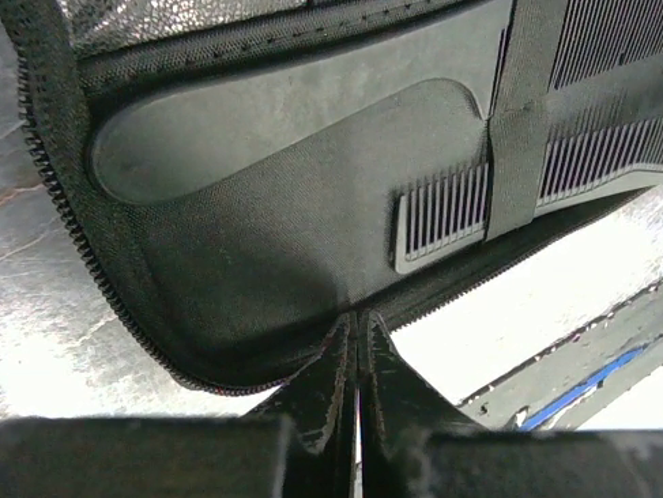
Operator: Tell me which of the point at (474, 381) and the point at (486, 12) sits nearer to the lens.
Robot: the point at (486, 12)
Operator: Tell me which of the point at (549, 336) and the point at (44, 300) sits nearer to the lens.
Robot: the point at (44, 300)
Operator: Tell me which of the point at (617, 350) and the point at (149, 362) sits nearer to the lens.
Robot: the point at (149, 362)
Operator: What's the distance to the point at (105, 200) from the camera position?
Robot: 9.7 centimetres
